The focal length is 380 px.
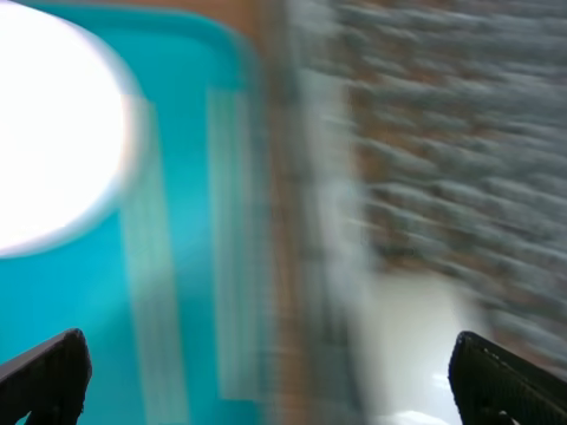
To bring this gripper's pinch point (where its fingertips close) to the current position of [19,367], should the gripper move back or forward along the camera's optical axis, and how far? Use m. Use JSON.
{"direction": "back", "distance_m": 0.025}

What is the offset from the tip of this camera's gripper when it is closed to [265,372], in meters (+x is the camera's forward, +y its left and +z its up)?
(0.185, 0.009, -0.083)

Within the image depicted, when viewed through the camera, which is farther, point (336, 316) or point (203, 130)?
point (203, 130)

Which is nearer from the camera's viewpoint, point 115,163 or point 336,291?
point 336,291

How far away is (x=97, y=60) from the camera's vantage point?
293mm

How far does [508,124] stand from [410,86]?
0.099 metres

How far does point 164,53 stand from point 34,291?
20.7cm

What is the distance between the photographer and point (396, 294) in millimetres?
303

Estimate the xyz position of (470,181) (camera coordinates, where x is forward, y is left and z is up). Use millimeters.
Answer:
(333, -160, 27)

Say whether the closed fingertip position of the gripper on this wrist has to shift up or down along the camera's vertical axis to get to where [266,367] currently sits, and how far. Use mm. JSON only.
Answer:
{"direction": "down", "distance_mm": 80}

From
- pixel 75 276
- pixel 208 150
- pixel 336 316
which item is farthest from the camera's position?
pixel 208 150

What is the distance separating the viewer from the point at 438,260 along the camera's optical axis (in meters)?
0.315

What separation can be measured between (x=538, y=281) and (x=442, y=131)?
150mm

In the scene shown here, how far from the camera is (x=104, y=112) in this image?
28.4 cm

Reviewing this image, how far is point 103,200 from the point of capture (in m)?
0.275

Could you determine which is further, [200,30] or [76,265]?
[200,30]

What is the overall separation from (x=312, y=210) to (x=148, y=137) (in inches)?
5.61

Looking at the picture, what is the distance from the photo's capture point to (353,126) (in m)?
0.323

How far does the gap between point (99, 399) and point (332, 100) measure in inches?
11.12

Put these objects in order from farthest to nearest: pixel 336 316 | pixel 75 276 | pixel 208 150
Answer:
pixel 208 150 > pixel 75 276 > pixel 336 316

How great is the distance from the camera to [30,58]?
281 millimetres

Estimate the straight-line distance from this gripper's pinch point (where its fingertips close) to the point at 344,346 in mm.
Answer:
130

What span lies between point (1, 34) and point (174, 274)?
0.729ft

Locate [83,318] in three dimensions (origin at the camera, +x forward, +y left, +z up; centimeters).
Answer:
(25.9, 13.9, -7.3)

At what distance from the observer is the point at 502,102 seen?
1.160ft

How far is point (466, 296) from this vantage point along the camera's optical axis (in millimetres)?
315

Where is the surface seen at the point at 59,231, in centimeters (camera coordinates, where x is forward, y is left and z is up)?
(26.2, 15.7, -1.4)
